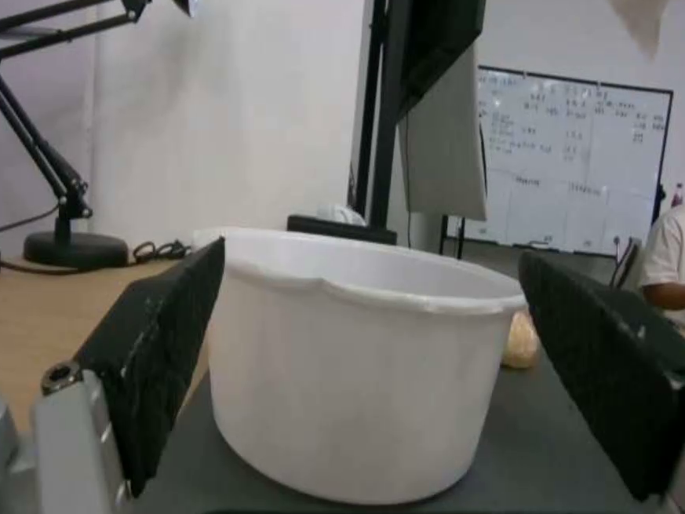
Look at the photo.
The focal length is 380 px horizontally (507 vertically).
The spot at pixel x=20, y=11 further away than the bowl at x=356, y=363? yes
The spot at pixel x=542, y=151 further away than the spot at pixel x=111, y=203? yes
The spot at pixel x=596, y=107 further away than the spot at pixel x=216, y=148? yes
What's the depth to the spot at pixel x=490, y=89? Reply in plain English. It's 2.78 m away.
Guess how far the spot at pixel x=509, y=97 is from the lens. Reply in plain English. Roughly 2.79 m from the viewpoint.
